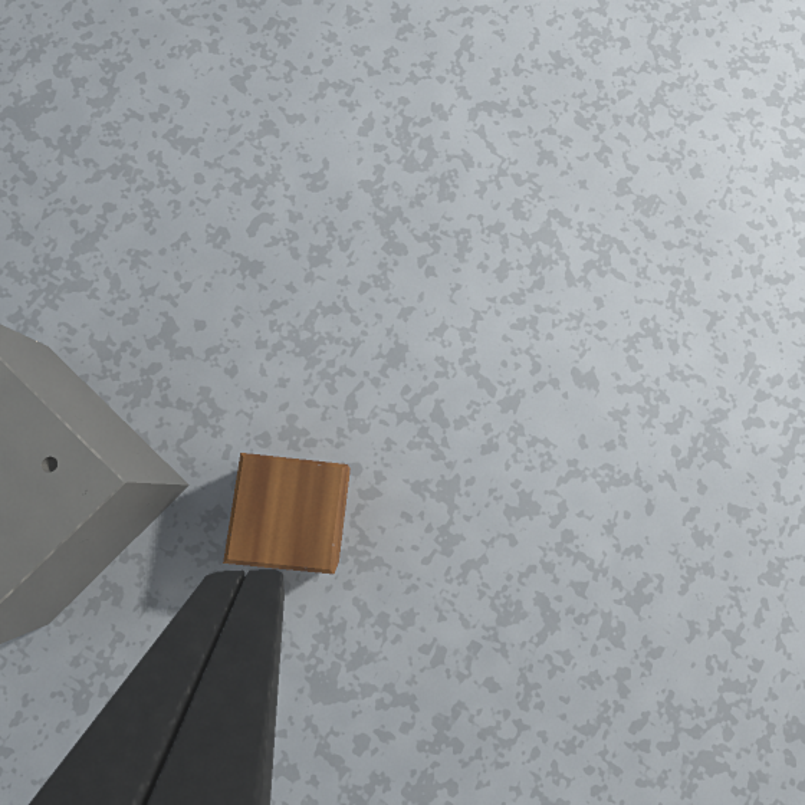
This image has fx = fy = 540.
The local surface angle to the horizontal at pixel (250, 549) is 0 degrees.
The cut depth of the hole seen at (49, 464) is 0.3 centimetres.
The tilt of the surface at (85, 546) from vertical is 0 degrees.
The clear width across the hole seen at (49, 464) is 0.4 centimetres.
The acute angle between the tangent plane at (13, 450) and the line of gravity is 90 degrees.
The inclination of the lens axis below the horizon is 80 degrees.
